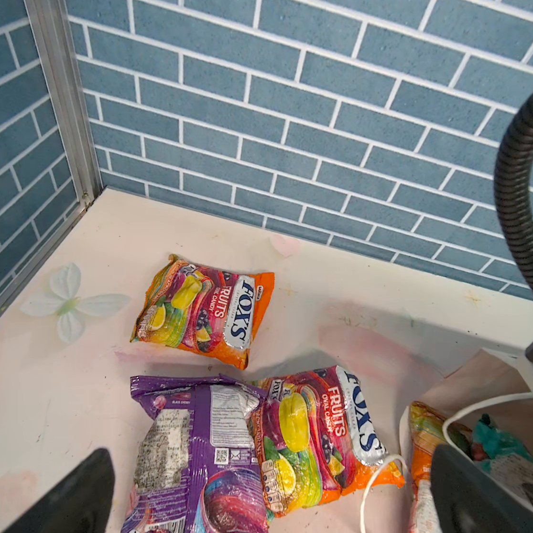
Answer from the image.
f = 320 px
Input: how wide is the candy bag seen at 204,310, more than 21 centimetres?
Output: No
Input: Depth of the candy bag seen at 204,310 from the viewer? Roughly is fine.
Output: Roughly 38 centimetres
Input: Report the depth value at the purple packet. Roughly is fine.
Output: Roughly 27 centimetres
